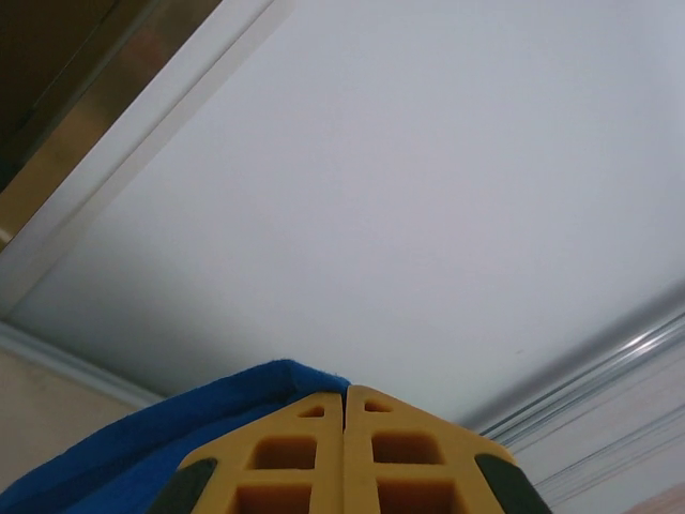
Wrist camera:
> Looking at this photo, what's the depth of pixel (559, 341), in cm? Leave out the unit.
94
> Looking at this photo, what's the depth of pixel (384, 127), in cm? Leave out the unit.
61
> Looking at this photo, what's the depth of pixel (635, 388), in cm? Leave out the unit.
85
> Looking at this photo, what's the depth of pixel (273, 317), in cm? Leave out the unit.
77
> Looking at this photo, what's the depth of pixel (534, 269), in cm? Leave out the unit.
81
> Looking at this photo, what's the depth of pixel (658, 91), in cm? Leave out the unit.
66
